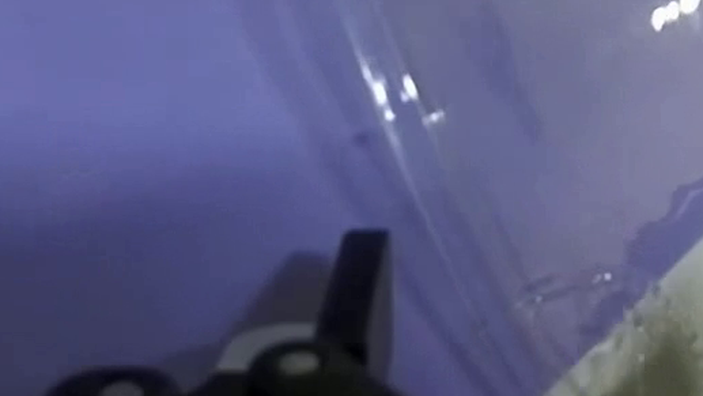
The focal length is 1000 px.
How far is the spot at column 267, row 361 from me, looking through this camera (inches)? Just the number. 4.6
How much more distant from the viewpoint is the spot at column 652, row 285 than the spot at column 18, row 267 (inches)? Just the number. 2.3
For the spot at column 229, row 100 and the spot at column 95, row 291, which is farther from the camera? spot at column 229, row 100
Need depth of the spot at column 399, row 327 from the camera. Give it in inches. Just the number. 7.0
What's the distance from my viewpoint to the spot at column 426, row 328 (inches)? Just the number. 7.1
